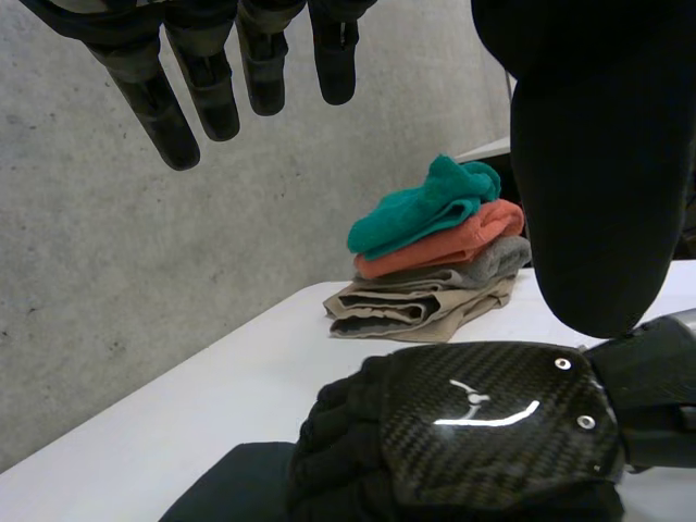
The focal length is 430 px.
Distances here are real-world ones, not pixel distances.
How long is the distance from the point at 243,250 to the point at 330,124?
0.441 m

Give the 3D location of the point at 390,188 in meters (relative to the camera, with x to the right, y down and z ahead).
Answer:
(0.128, -0.233, 1.310)

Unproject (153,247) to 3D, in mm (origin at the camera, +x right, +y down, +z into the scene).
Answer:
(-312, -28, 679)

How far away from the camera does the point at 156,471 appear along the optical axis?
0.416 m

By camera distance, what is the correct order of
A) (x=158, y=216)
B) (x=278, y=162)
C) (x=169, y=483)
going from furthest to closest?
(x=278, y=162) → (x=158, y=216) → (x=169, y=483)

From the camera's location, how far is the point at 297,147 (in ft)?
3.187

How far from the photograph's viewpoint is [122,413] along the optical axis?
1.875ft

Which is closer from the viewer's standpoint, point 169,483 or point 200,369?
point 169,483

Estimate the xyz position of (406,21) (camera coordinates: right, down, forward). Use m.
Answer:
(0.197, -0.841, 1.464)

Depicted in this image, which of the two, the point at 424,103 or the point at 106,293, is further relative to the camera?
the point at 424,103

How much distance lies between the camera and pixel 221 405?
51.7 cm

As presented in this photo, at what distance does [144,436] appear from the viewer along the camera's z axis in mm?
491

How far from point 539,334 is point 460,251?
137mm

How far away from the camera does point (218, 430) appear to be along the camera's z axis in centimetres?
46.2

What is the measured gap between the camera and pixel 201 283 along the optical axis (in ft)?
2.449

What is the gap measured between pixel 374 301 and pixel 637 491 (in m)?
0.370

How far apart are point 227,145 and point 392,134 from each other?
0.665 m

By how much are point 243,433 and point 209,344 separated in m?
0.337

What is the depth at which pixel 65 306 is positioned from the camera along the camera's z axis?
571mm

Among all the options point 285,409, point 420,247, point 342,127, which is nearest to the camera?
point 285,409

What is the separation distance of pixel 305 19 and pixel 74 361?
892 millimetres

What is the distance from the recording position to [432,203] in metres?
0.518

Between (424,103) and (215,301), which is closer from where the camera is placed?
(215,301)
